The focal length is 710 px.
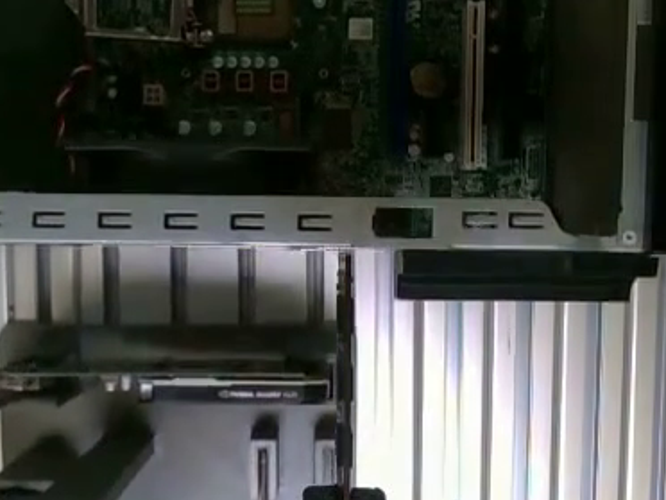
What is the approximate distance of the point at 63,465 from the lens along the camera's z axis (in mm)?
380

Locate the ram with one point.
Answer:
(348, 373)

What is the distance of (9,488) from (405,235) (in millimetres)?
266

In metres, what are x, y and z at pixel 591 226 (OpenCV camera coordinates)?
(0.098, -0.009, 0.274)

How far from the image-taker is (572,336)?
0.406m

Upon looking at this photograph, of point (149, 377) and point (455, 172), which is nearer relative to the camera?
point (149, 377)

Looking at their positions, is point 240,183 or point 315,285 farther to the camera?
point 315,285

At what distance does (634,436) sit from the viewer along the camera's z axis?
41.0 cm

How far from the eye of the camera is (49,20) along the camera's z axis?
33.8 centimetres

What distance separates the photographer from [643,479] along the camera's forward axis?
0.411 metres

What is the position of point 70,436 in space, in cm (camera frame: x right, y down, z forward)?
(-15.0, 10.7, 39.1)

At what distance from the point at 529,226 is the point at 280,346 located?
0.200 metres

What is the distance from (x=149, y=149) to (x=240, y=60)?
15.6 centimetres

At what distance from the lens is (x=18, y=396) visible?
341mm

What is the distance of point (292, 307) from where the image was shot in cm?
40.0

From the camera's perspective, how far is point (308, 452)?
395 millimetres

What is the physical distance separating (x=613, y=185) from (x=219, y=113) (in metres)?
0.215

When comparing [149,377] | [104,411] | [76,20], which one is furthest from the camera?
[104,411]
